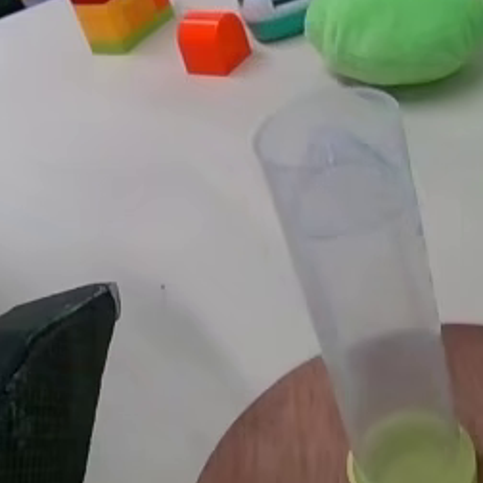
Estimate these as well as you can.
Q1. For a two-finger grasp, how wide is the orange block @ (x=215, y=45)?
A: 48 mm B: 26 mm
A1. A: 48 mm

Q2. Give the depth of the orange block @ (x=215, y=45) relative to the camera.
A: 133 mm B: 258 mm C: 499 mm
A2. C: 499 mm

